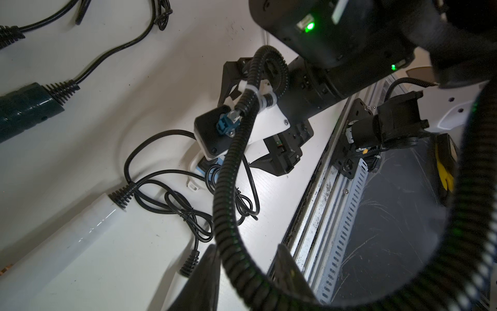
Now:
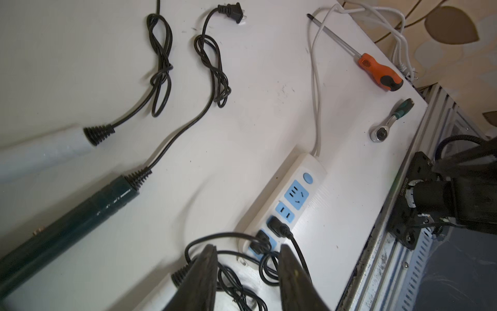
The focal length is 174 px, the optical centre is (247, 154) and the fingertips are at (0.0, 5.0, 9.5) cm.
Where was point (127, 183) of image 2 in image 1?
[46, 92]
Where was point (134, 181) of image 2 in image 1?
[56, 93]
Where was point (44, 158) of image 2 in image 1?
out of view
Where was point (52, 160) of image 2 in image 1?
out of view
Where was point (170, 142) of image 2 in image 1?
[101, 58]
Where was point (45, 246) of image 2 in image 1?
out of view
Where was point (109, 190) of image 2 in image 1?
[18, 96]
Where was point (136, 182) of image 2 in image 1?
[59, 95]
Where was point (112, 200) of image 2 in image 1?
[25, 107]
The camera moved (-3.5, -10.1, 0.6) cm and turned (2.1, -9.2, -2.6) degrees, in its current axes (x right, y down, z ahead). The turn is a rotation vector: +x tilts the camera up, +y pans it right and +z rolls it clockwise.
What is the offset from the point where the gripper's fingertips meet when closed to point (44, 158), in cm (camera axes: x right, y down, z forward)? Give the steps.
In image 1: out of view, so can't triangulate
Estimated depth ≈ 20.1 cm
Right of the camera ≈ -23.6 cm
Down from the camera ≈ 0.4 cm
From the fingertips = (right, down, depth) − fingertips = (-23.6, 0.4, 20.1) − (0.0, 5.0, 9.5) = (-23.6, -4.6, 10.6) cm
Between the fingers? no
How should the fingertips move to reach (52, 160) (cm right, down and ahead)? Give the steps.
In image 1: out of view, so can't triangulate
Estimated depth ≈ 20.6 cm
Right of the camera ≈ -23.2 cm
Down from the camera ≈ 0.6 cm
From the fingertips = (right, down, depth) − fingertips = (-23.2, 0.6, 20.6) − (0.0, 5.0, 9.5) = (-23.2, -4.4, 11.1) cm
Between the fingers? no
